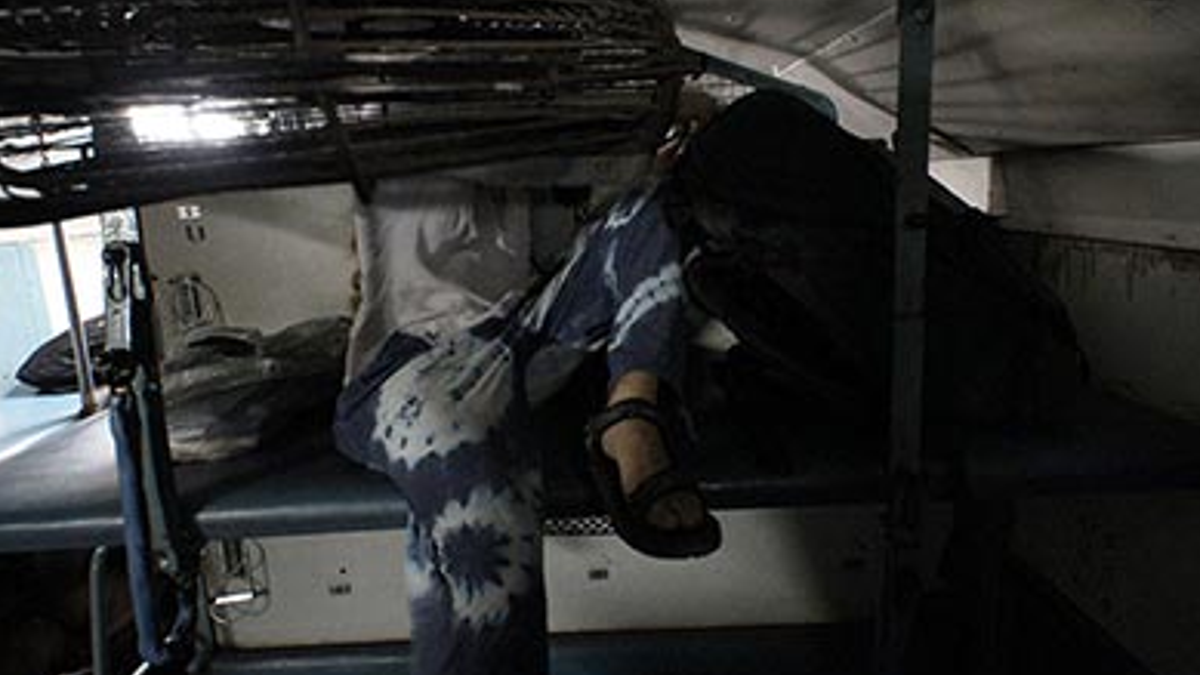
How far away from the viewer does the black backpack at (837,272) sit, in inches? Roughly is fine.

45 inches

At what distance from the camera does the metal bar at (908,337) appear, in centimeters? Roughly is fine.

103 centimeters

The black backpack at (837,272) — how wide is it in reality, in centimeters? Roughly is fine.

38 centimeters

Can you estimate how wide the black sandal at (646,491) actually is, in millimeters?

105 millimeters

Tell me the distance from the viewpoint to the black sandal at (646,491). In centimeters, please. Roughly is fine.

97 centimeters

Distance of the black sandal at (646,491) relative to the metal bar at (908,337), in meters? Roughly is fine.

0.41 meters

